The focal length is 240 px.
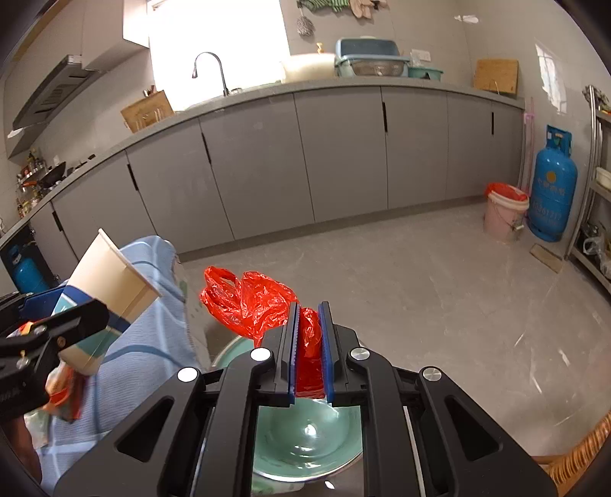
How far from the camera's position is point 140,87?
3.394 feet

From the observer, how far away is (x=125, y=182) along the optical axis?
909 mm

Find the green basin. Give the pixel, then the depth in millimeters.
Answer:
[306,451], 282 millimeters

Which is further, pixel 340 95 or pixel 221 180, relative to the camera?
pixel 221 180

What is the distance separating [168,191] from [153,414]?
1.187m

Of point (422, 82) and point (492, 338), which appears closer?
point (492, 338)

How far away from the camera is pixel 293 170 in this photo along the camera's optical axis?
103.9 centimetres

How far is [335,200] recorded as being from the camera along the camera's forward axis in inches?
45.31

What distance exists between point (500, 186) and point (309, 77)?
3.589 feet

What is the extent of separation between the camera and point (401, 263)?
976 mm

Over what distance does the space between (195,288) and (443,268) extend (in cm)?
114.7

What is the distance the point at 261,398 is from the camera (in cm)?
6.2

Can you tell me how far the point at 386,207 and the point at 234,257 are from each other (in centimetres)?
85.7

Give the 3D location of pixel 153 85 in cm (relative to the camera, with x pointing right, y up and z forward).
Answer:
(-103.3, 112.3, 103.6)

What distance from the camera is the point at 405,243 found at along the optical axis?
3.552 ft

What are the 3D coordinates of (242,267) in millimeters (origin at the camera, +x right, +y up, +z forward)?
(-312, -81, 1133)

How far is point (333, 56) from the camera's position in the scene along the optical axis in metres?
0.790
